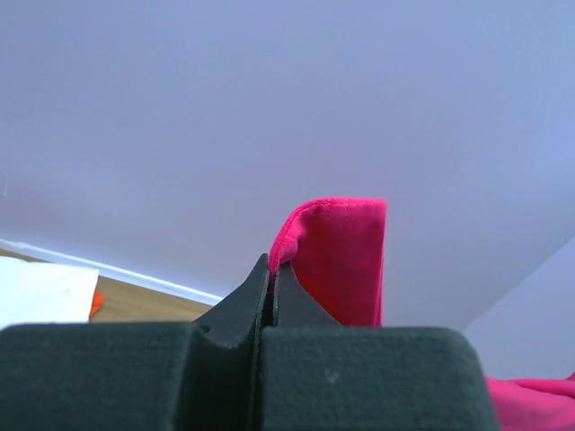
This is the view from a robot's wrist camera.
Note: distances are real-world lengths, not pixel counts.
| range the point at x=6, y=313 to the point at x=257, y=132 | 47.9 centimetres. |
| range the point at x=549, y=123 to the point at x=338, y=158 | 40.6 centimetres. |
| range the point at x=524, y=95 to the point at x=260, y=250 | 57.7 centimetres. |
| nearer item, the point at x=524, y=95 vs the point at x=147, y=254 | The point at x=524, y=95. |
